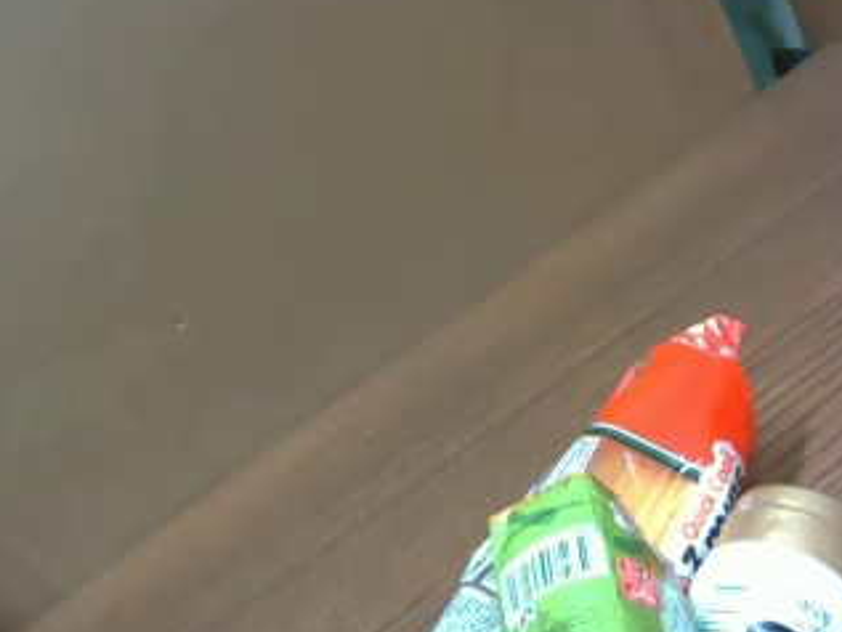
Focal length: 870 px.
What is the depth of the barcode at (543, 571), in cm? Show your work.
Actual size ≈ 3.3 cm
Opposite edges: (503, 593), (602, 541)
Apparent size = √((602 − 503)² + (593 − 541)²) = 112 px
Depth = focal length × actual size ÷ apparent size = 870 × 3.3 ÷ 112 = 25.6 cm
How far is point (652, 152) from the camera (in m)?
0.669
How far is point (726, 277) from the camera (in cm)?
48.6
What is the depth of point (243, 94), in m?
0.594
